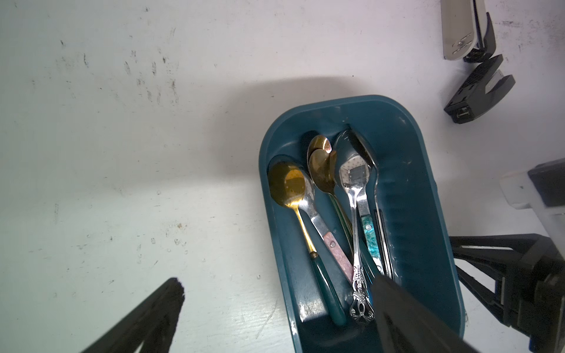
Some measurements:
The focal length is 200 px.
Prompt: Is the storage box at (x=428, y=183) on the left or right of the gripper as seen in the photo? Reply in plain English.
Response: With the gripper as reference, the storage box at (x=428, y=183) sits to the right.

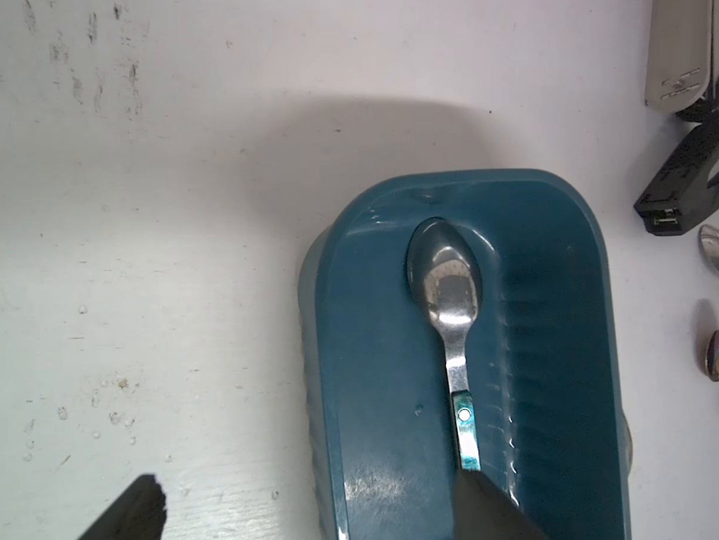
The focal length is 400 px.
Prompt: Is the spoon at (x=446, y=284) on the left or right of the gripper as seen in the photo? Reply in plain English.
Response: With the gripper as reference, the spoon at (x=446, y=284) sits to the right.

